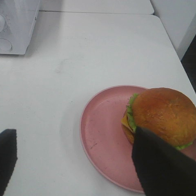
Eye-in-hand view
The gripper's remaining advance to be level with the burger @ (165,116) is 16.9 cm.
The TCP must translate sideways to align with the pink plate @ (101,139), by 5.5 cm right.
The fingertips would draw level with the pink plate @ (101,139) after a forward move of 22.4 cm.
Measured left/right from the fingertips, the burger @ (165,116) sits 13.8 cm right.
